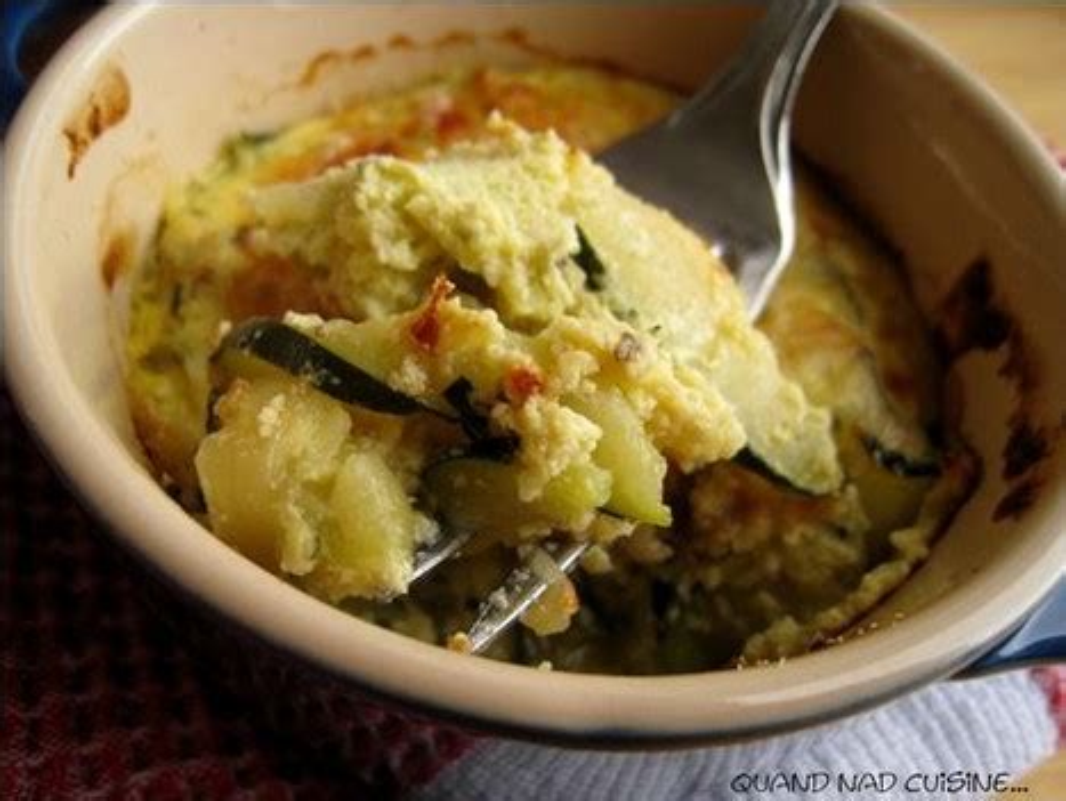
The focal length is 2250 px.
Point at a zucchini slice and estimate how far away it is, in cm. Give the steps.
Position in the image: (307, 366)
Edges: (227, 336), (437, 414)
Size in pixels = sqrt((437 - 227)^2 + (414 - 336)^2) = 224 px
Actual size: about 2.3 cm
Distance from the camera = focal length * actual size / size in pixels = 2250 * 2.3 / 224 = 23.1 cm
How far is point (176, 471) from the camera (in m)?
0.247
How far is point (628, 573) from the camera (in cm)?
25.2
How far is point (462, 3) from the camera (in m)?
0.298
